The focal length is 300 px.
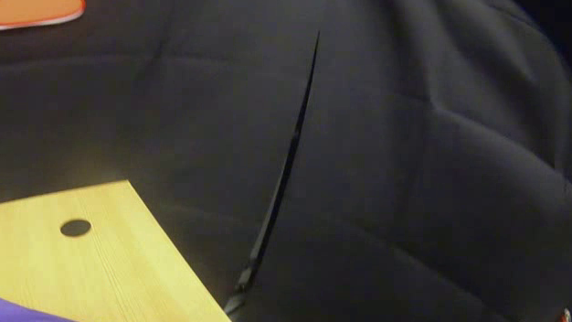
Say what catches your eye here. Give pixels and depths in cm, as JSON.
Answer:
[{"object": "black cloth wall", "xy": [412, 165], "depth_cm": 61.2}, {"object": "wooden tabletop", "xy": [101, 256], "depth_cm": 34.6}]

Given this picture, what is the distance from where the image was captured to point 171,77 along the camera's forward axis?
1.609ft

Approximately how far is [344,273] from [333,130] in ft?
1.32

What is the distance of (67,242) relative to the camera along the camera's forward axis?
13.67 inches

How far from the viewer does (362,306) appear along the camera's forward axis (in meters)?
0.69

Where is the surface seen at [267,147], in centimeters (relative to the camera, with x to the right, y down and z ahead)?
(-4.5, -3.7, 73.9)

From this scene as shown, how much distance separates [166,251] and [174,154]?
255 mm

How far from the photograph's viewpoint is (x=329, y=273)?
29.32 inches

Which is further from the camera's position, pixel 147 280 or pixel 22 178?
pixel 22 178

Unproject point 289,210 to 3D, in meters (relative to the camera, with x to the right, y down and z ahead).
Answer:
(0.010, 0.151, 0.794)

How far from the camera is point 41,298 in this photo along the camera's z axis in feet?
0.75

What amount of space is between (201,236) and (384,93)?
61.0 centimetres

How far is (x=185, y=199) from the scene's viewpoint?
2.173 ft

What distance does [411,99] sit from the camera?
584 mm

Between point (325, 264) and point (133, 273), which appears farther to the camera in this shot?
point (325, 264)

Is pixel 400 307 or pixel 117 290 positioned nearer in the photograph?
pixel 117 290

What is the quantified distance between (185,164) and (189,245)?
0.908ft

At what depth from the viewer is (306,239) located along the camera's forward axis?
2.541 feet
